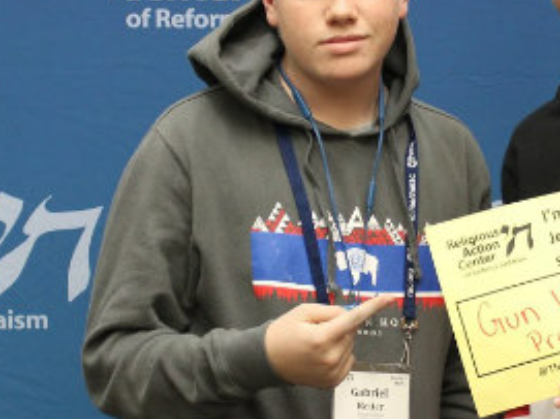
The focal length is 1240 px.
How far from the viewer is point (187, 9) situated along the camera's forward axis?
8.49 feet

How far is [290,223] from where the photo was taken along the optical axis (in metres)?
1.75

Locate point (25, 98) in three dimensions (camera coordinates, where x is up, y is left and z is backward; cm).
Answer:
(23, 52, -259)

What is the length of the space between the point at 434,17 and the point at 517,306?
1.08m

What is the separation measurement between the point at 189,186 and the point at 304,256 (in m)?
0.19

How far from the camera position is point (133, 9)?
8.47 feet

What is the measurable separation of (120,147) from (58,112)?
14 centimetres

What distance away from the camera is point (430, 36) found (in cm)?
256

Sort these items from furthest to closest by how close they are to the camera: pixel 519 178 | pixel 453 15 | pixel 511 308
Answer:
pixel 453 15
pixel 519 178
pixel 511 308

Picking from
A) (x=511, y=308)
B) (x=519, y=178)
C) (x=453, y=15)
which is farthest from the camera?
(x=453, y=15)

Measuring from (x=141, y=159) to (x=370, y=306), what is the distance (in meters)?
0.44

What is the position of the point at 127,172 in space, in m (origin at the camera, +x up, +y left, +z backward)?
(0.05, 0.22, -1.79)

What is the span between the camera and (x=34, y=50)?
8.49ft

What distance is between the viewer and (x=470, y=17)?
2.56 metres

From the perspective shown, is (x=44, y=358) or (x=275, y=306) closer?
(x=275, y=306)

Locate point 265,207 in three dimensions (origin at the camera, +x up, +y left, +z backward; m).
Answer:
(0.00, 0.02, -1.75)

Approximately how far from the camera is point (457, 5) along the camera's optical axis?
2558 mm

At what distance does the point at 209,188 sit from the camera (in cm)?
175

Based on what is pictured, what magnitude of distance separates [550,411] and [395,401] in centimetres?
24

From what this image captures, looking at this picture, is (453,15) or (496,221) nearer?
(496,221)

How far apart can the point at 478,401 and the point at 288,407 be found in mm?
281

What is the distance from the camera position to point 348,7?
1.73 metres

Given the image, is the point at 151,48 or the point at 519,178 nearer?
the point at 519,178
